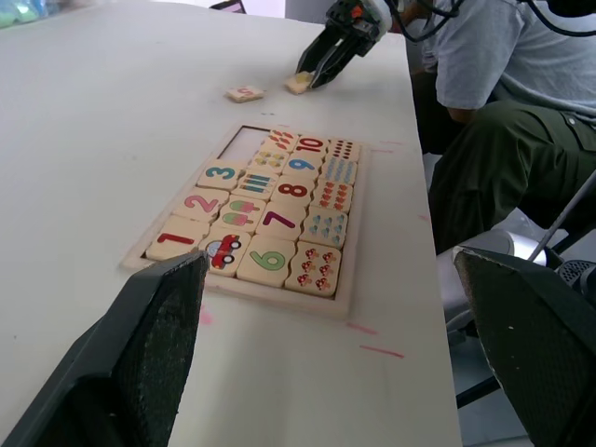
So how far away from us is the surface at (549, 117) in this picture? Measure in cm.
78.8 centimeters
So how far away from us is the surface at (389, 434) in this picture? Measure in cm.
15.3 centimeters
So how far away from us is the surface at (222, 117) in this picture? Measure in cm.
36.4 centimeters
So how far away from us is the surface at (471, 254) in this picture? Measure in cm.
9.7 centimeters
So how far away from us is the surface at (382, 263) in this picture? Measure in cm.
23.0 centimeters
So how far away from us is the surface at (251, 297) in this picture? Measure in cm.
20.0 centimeters
